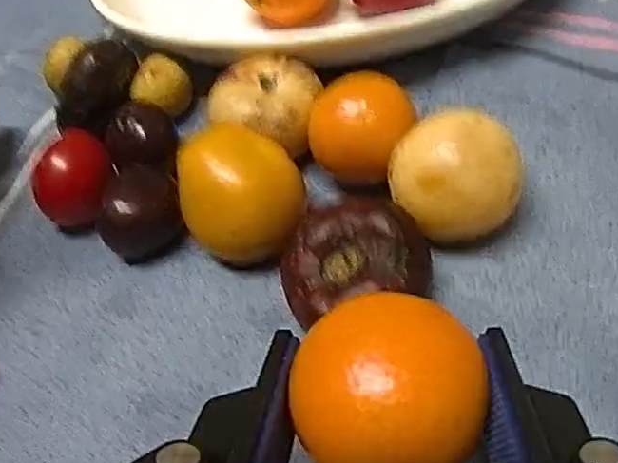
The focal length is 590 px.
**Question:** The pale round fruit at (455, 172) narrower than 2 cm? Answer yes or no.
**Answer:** no

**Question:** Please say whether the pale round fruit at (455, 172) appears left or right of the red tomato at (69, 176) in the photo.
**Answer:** right

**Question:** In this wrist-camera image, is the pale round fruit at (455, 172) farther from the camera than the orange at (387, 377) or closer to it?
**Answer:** farther

